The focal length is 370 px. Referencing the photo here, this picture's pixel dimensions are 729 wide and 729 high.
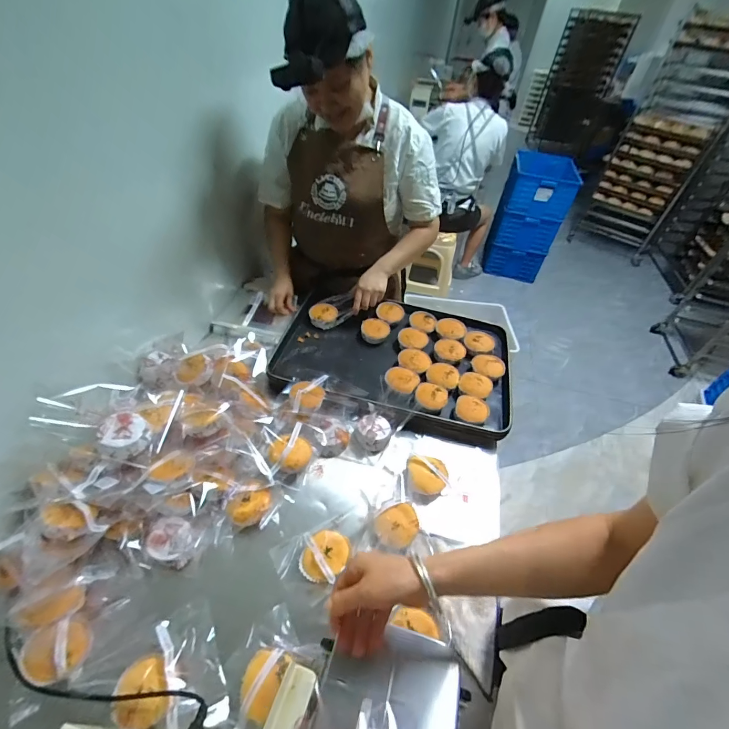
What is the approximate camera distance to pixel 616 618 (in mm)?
276

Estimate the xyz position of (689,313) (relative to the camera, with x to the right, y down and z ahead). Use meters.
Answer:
(1.947, -0.307, 2.202)

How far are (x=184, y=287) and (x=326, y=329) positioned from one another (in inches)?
19.04

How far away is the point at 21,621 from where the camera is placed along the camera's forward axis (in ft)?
1.688

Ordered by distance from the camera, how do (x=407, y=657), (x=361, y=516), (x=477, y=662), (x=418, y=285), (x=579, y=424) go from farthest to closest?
(x=418, y=285) → (x=579, y=424) → (x=361, y=516) → (x=477, y=662) → (x=407, y=657)

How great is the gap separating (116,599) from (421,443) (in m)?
0.600

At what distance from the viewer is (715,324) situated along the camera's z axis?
2160 millimetres

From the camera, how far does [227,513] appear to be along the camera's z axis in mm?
653

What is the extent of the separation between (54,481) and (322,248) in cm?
79.5

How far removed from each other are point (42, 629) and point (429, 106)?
2858mm

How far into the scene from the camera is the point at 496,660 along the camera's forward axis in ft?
1.786

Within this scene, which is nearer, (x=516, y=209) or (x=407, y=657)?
(x=407, y=657)

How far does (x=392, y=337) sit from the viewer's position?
1042 mm

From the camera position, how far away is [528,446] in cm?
168.9

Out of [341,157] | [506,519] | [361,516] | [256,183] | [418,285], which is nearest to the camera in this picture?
[361,516]

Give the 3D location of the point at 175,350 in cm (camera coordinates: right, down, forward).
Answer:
(-43.2, -3.2, 83.7)

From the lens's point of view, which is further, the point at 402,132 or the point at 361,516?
the point at 402,132

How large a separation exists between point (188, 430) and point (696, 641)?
0.697 metres

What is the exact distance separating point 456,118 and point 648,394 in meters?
1.744

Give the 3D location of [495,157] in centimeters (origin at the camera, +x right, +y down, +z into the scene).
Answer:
(75.2, -118.6, 210.8)

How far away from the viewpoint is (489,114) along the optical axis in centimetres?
188.4

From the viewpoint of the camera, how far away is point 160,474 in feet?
2.018

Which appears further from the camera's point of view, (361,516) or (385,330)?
(385,330)
